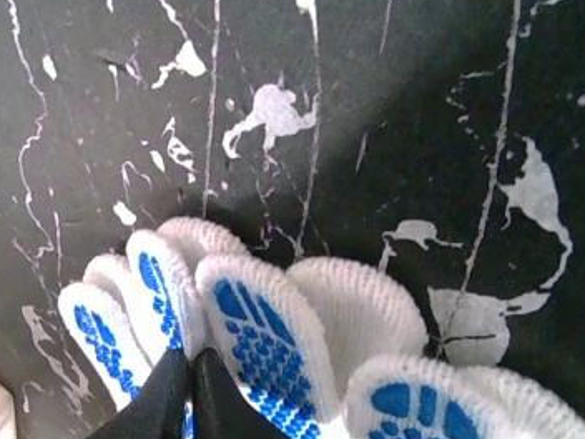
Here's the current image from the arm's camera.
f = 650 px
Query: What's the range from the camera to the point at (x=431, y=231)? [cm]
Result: 10.6
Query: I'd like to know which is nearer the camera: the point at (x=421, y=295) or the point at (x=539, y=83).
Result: point at (x=539, y=83)
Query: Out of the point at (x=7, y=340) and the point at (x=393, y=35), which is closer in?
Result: point at (x=393, y=35)
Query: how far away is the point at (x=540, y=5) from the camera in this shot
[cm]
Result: 8.1
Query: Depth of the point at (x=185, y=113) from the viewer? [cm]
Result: 12.1
